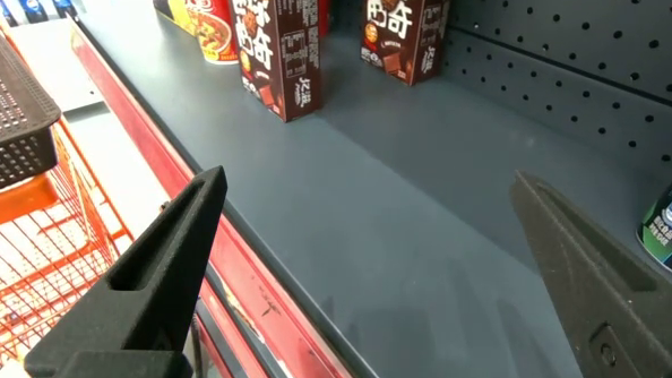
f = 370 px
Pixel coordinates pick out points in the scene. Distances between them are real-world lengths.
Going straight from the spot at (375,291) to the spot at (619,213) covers 217 mm.
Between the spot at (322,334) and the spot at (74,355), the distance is 181 mm.
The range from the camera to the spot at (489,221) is 280 mm.
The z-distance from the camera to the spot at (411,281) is 248 mm.
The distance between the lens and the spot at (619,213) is 294 mm.
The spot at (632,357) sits 68 mm from the camera.
